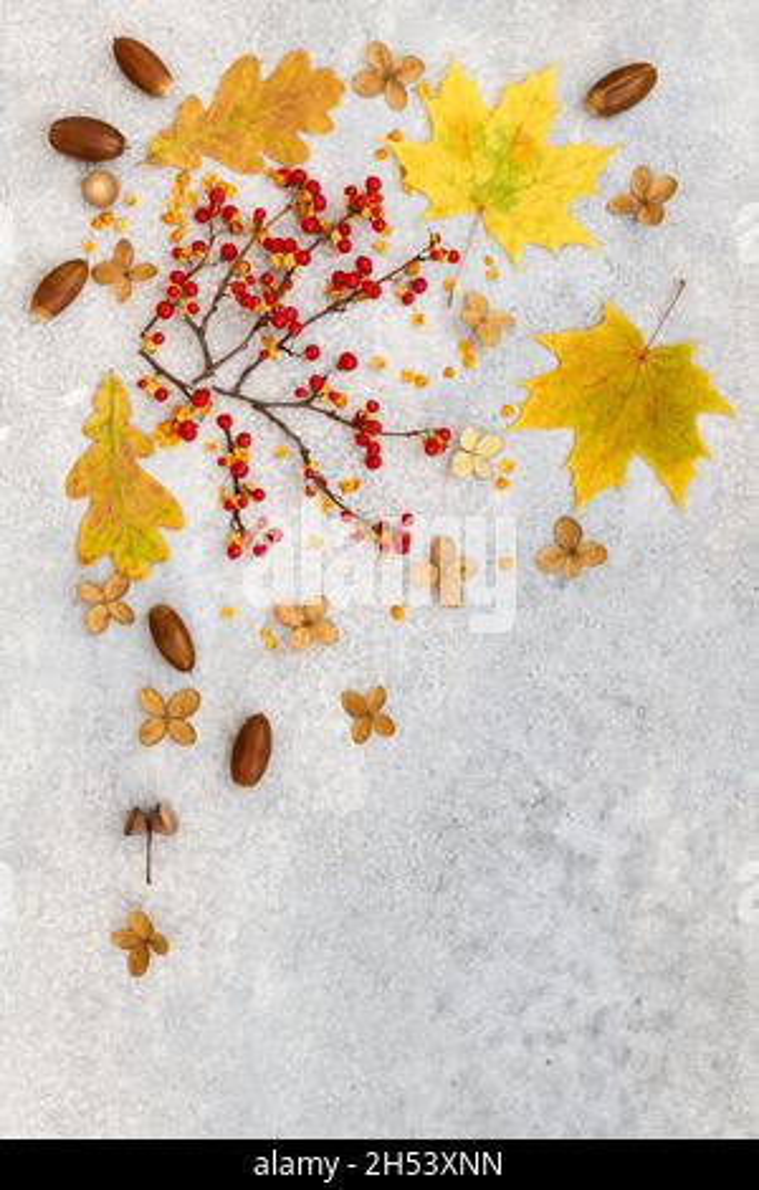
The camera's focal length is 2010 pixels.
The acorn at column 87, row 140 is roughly 1.7 centimeters across.
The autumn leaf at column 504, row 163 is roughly 8.5 centimeters across.
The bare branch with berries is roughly 12.7 centimeters across.
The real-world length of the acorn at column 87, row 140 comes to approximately 2.9 centimeters.
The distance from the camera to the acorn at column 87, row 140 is 76.6 centimeters.
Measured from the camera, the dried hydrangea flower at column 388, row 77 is 78.7 centimeters away.
